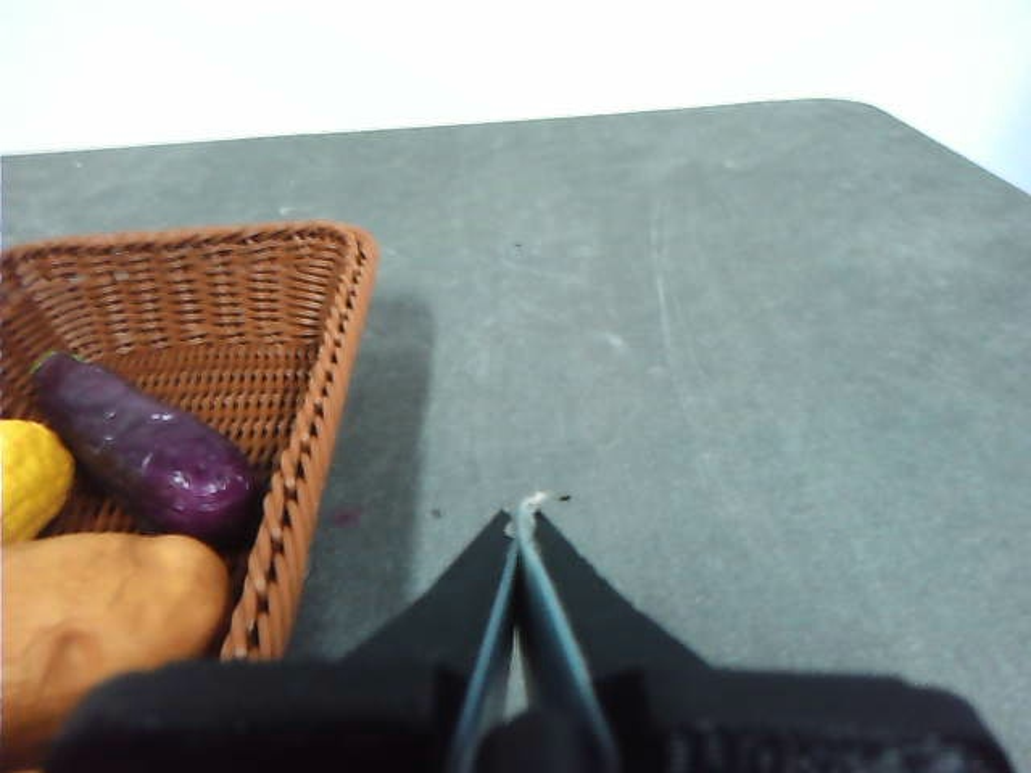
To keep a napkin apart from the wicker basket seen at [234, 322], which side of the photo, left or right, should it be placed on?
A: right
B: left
A

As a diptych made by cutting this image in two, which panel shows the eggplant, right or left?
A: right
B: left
B

